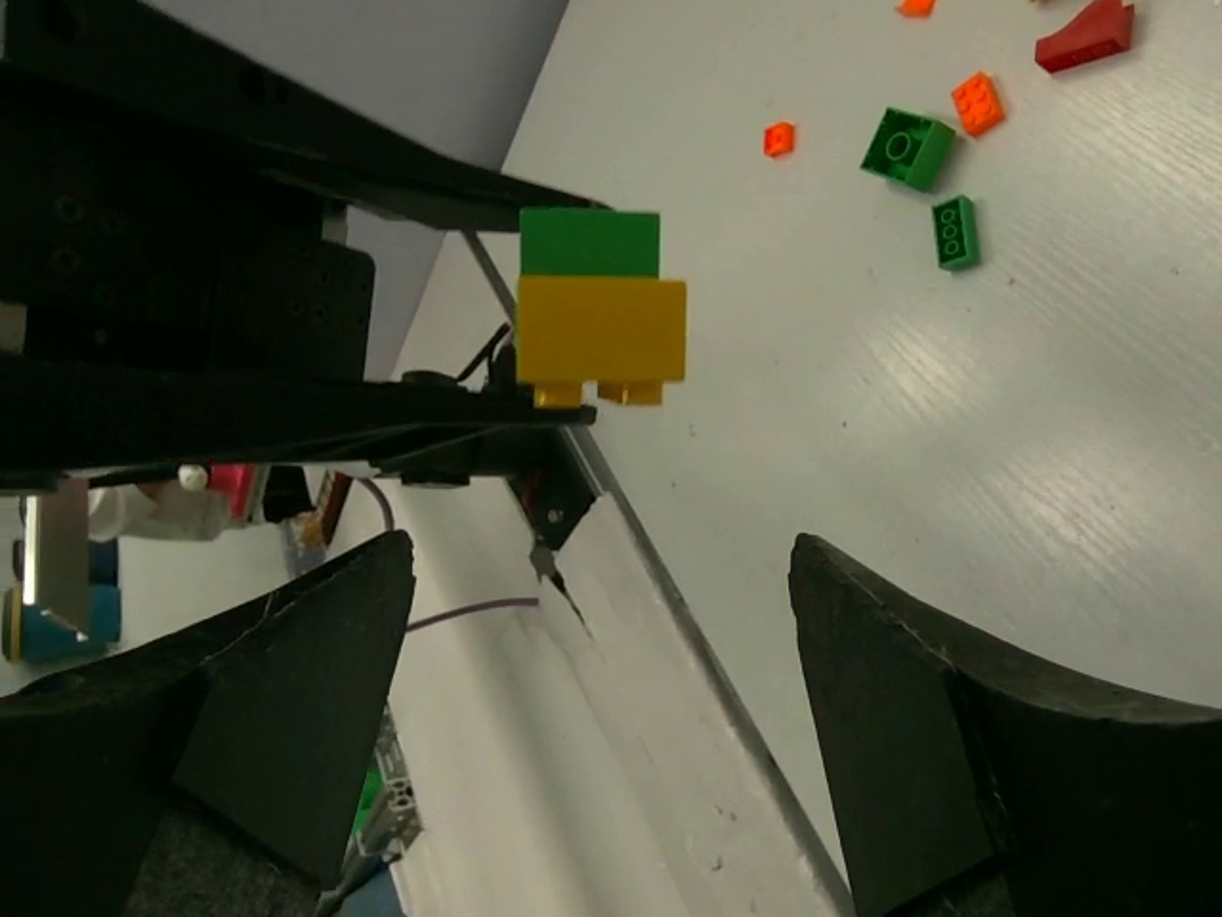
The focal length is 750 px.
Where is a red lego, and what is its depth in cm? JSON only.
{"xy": [1100, 33], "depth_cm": 30.5}
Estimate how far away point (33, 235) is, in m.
0.142
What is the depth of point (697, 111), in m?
0.517
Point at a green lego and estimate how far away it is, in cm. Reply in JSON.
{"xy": [909, 148], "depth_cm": 36.6}
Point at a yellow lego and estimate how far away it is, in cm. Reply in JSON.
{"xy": [613, 333], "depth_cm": 14.0}
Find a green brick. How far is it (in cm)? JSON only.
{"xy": [957, 214], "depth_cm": 35.9}
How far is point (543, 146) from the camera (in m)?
0.682
